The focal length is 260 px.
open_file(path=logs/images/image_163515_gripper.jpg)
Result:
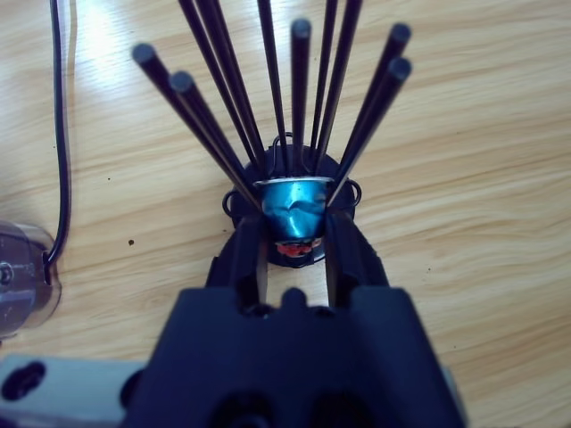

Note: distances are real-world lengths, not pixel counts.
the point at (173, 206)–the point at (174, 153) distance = 5.1 cm.
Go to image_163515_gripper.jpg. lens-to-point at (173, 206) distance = 24.1 cm.
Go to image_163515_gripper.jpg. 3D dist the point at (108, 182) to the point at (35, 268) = 9.1 cm.
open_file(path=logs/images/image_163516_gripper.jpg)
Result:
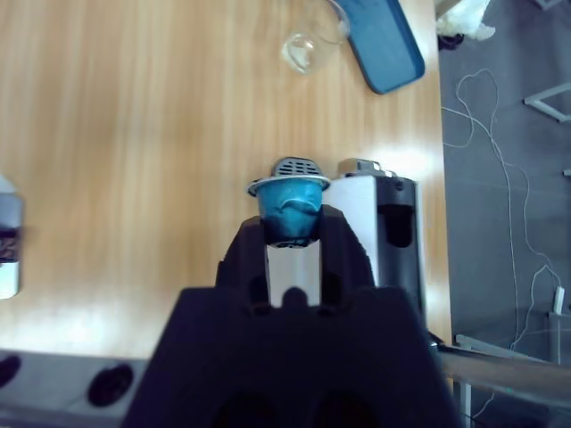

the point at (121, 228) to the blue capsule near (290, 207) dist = 29.7 cm.
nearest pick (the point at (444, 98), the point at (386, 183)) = The point at (386, 183).
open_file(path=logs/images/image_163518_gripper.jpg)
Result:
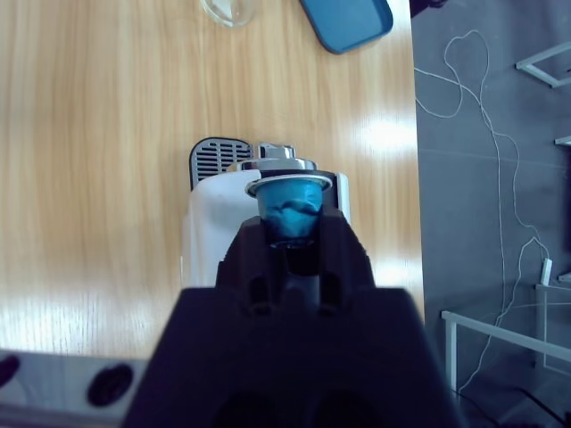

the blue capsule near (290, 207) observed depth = 10.6 cm.
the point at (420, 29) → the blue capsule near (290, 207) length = 206.5 cm.
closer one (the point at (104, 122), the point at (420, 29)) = The point at (104, 122).
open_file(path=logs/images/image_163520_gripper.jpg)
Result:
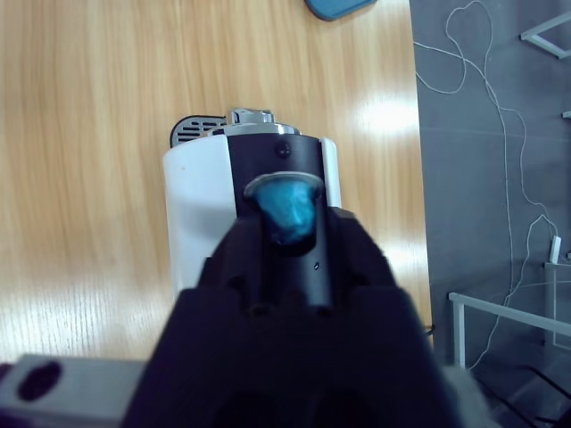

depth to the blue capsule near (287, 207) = 11.0 cm.
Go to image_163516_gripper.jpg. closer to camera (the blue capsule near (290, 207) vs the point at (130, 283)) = The blue capsule near (290, 207).
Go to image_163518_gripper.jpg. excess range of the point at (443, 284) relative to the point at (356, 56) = 126.9 cm.
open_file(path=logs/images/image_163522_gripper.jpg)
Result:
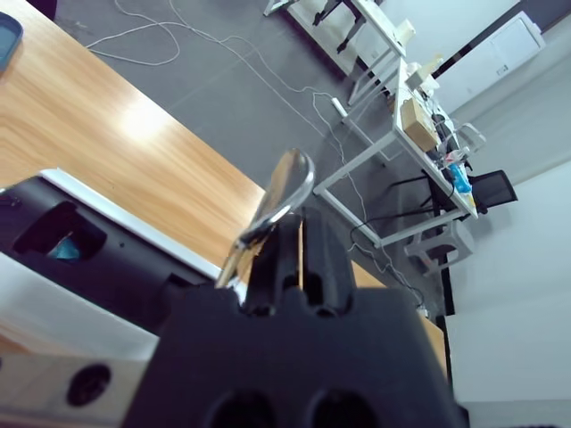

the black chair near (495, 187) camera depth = 253.1 cm.
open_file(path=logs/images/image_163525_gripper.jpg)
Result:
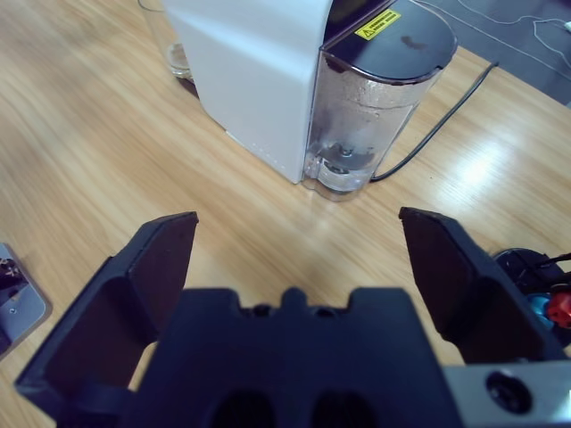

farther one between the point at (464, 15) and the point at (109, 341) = The point at (464, 15).
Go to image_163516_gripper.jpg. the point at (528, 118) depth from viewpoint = 220.8 cm.
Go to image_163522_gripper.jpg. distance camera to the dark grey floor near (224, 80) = 188.5 cm.
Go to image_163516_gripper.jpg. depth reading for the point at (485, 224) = 187.5 cm.
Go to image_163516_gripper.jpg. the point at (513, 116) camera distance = 211.0 cm.
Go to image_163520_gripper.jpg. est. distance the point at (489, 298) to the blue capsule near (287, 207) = 229.5 cm.
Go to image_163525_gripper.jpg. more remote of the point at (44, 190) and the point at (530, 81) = The point at (530, 81).
